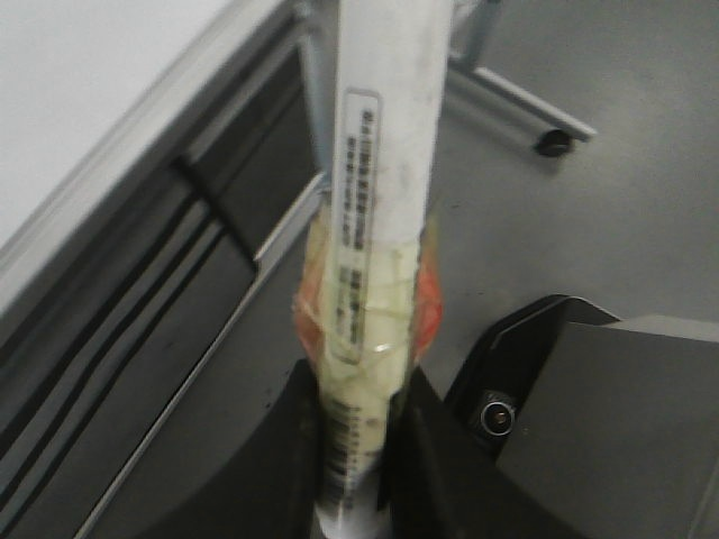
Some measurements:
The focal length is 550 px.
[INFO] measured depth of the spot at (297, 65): 454 mm
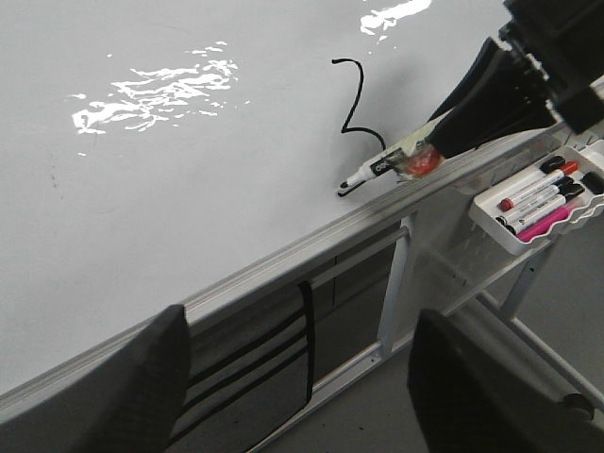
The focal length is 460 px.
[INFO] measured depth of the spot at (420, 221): 510 mm
